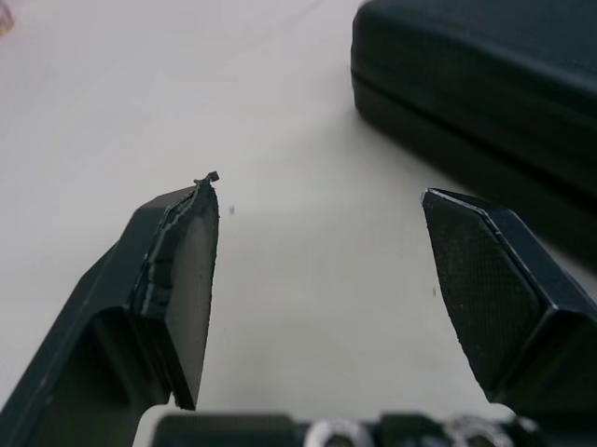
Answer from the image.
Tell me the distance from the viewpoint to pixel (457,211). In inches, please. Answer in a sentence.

Looking through the camera, pixel (457,211) is about 3 in away.

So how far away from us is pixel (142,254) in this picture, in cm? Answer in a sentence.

Relative to the camera, pixel (142,254) sits at a depth of 6 cm.

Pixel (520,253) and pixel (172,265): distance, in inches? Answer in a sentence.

The distance of pixel (520,253) from pixel (172,265) is about 2 in.

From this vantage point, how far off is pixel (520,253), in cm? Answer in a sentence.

The depth of pixel (520,253) is 6 cm.

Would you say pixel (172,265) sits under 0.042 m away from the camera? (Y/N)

N

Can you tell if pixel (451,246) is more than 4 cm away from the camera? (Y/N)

Y

